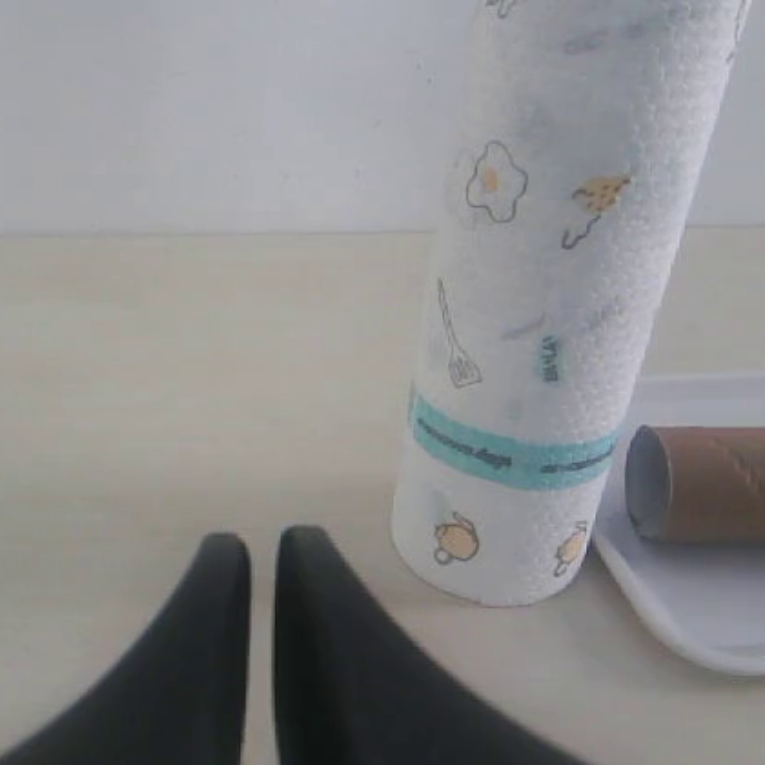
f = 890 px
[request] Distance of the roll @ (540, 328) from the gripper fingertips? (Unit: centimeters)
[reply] 20.9 cm
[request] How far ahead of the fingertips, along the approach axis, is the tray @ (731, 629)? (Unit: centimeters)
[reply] 19.7 cm
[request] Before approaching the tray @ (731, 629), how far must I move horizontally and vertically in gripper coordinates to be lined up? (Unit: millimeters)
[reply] 181 mm right and 136 mm down
